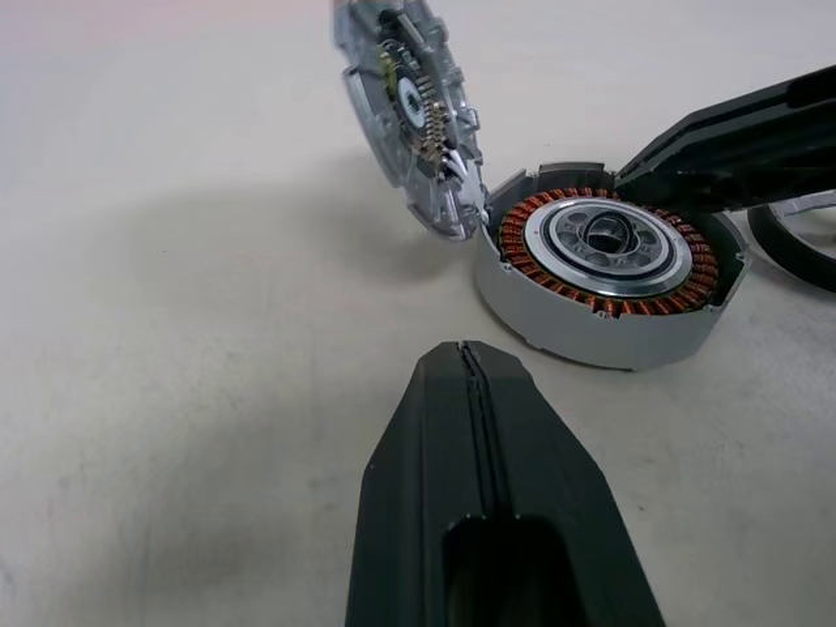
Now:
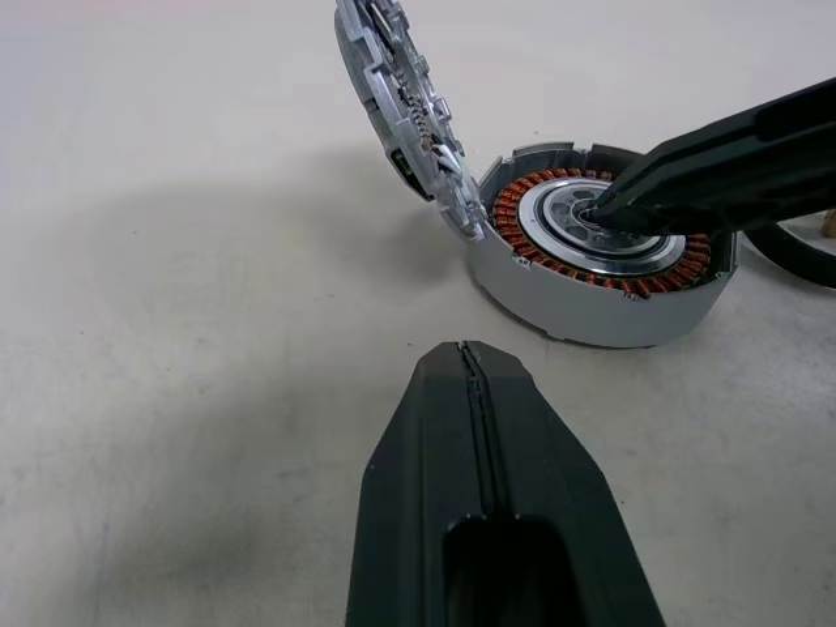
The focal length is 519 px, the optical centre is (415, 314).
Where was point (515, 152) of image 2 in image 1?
[541, 167]
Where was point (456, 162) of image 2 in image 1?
[464, 168]
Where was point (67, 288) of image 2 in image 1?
[137, 239]
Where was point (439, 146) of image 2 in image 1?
[450, 152]
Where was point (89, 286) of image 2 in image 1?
[154, 240]
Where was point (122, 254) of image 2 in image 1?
[186, 217]
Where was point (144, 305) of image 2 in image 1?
[190, 261]
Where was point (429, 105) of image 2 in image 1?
[451, 113]
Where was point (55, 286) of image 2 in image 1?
[129, 236]
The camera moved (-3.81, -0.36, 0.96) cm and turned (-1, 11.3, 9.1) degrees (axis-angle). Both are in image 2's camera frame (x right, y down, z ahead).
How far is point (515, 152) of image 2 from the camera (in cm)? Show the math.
In image 1: (541, 167)
Lens distortion: small
With the camera's turn undone = (541, 167) rotated by (1, -11.3, -9.1) degrees = (412, 151)
Disparity in x = 412 - 515 = -103 px
Pixels from centre = 412 - 415 = -3 px
Depth = (focal length * move right - pixels from centre * move ahead) / disparity = (519 * (-3.81) - (-3) * 0.96) / (-103) = (-1977.39 - (-2.88)) / (-103) = -1974.51 / (-103) = 19.2 cm
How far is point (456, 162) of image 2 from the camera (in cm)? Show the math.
In image 1: (464, 168)
Lens distortion: small
With the camera's turn undone = (464, 168) rotated by (1, -11.3, -9.1) degrees = (337, 160)
Disparity in x = 337 - 456 = -119 px
Pixels from centre = 337 - 415 = -78 px
Depth = (focal length * move right - pixels from centre * move ahead) / disparity = (519 * (-3.81) - (-78) * 0.96) / (-119) = (-1977.39 - (-74.88)) / (-119) = -1902.51 / (-119) = 16.0 cm
